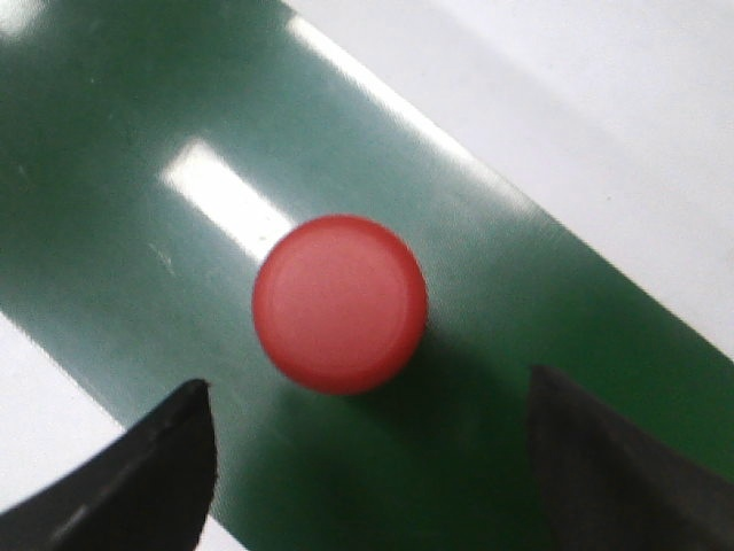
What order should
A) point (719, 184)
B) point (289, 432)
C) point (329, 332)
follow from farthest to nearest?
point (719, 184), point (289, 432), point (329, 332)

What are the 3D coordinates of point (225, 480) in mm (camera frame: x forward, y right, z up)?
(187, -45, -72)

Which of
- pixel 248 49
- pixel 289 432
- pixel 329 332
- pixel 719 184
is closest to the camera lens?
pixel 329 332

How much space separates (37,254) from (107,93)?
63mm

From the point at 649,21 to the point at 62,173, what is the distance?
0.909ft

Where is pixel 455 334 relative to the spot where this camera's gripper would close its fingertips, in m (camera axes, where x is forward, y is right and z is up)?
(0.075, 0.028, 0.007)

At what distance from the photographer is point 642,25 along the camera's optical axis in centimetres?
28.3

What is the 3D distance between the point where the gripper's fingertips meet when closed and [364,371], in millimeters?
11

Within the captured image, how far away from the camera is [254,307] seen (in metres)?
0.12

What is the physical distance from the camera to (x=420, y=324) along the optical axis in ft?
0.38

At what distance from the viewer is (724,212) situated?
0.27 m

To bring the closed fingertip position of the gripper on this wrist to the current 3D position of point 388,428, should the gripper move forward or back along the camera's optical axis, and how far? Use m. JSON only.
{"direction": "forward", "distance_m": 0.071}

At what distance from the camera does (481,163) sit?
199mm

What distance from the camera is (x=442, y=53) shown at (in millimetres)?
283

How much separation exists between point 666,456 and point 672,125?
0.789 feet

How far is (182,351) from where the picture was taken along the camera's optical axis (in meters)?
0.19

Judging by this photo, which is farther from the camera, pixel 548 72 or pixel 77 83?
pixel 548 72

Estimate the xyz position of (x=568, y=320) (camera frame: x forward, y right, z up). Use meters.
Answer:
(0.191, 0.069, -0.020)

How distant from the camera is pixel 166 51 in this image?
0.21m

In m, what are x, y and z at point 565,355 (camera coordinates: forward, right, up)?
(0.189, 0.067, -0.031)

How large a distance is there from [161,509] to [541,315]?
0.14m

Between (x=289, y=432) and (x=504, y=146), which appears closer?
(x=289, y=432)

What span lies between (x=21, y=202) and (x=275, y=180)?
0.09 meters

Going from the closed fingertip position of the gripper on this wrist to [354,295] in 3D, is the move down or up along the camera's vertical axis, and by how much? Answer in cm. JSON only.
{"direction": "up", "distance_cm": 2.5}

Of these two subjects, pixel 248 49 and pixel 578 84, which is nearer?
pixel 248 49

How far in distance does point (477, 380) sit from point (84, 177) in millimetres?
156

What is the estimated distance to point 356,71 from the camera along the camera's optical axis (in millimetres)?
206
